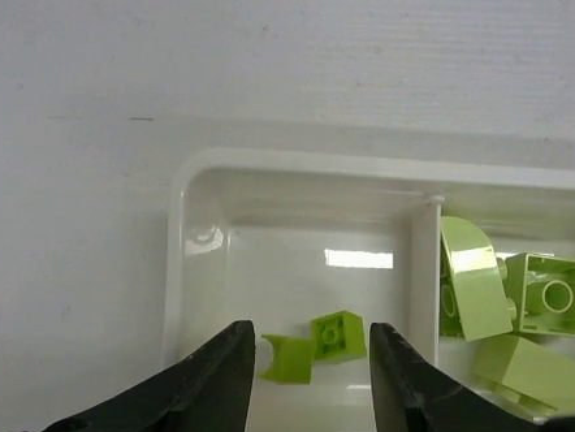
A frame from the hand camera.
Because of the lime-green lego brick near column 550, row 290, which side of the frame is the risky lane, right or left? -> Right.
If the camera image were flipped horizontally, on which side of the lime-green lego brick near column 550, row 290 would the green brick near column 337, row 332 appear, left or right? -> Right.
